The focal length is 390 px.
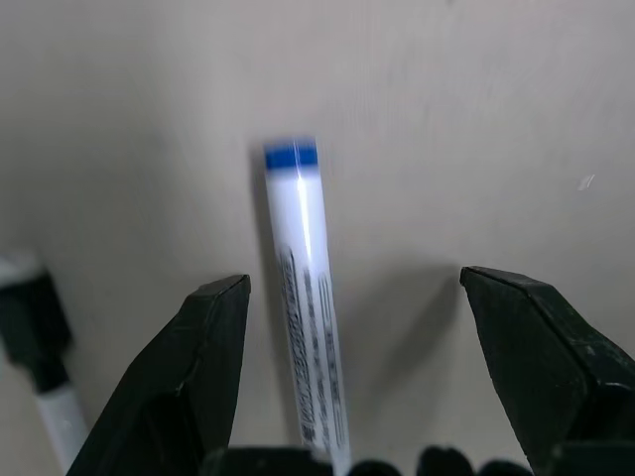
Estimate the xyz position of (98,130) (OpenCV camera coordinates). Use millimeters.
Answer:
(-57, -30, 101)

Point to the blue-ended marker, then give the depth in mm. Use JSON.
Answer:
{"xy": [306, 308], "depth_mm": 101}

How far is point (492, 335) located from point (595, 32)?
81 mm

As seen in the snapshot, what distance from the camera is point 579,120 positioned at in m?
0.102

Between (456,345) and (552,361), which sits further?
(456,345)

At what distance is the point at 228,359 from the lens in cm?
8.3

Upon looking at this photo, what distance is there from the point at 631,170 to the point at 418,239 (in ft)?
0.200

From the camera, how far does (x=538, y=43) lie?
0.322 ft

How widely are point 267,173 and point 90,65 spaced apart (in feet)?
0.172

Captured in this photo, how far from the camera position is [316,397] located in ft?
0.339

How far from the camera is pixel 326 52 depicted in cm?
9.8

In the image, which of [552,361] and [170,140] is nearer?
[552,361]

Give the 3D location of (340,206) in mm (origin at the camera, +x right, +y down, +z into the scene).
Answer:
(6, -10, 106)

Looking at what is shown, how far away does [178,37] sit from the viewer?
0.097 m

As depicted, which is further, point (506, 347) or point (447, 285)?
point (447, 285)

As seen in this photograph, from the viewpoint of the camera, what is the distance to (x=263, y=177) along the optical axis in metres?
0.104

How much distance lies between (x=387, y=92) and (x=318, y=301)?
0.187 ft

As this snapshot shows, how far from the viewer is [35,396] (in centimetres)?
11.4
